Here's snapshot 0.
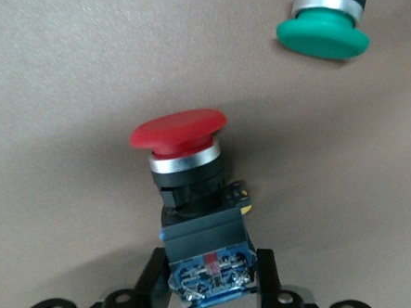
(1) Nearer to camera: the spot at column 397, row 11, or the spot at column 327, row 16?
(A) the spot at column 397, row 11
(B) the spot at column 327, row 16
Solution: (B)
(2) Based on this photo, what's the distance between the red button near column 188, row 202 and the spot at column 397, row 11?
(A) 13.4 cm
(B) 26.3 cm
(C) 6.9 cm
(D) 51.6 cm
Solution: (A)
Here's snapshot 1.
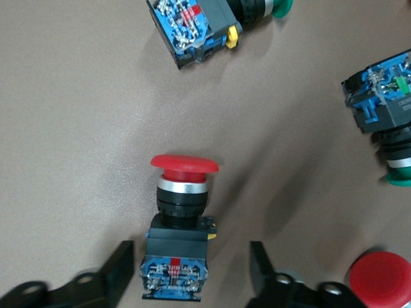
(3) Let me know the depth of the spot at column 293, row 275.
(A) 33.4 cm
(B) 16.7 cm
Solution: (B)
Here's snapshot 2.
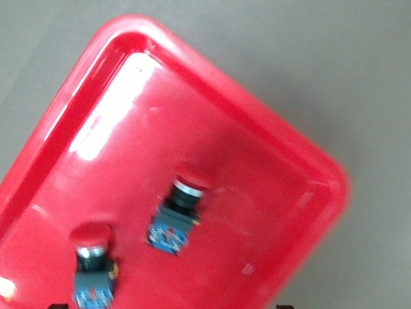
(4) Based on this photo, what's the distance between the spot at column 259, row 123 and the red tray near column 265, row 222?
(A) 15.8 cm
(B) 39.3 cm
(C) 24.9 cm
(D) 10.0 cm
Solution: (D)
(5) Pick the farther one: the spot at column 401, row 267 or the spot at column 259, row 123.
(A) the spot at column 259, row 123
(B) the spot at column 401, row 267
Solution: (B)
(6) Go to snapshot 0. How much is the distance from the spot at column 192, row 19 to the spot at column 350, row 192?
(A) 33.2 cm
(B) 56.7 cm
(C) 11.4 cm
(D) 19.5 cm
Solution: (C)
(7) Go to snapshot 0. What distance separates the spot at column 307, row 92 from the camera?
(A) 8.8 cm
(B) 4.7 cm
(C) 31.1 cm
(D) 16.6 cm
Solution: (D)
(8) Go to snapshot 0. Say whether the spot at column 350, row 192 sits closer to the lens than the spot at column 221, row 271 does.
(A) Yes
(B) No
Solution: (B)
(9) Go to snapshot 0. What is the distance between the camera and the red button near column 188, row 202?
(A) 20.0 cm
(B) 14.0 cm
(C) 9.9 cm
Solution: (B)
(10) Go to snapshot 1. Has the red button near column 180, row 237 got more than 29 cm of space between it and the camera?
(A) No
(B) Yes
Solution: (A)
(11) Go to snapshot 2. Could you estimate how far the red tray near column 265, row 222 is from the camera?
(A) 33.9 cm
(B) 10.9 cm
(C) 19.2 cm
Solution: (A)
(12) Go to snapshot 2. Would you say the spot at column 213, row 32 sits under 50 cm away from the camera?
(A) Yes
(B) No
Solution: (A)
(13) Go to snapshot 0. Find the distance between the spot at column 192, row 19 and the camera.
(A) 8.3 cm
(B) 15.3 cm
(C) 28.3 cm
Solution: (B)
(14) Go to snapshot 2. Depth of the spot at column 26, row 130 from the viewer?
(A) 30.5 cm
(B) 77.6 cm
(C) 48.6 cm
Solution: (A)
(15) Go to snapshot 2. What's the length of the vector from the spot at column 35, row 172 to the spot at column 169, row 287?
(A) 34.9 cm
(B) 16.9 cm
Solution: (B)
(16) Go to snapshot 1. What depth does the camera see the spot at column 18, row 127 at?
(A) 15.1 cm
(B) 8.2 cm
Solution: (A)
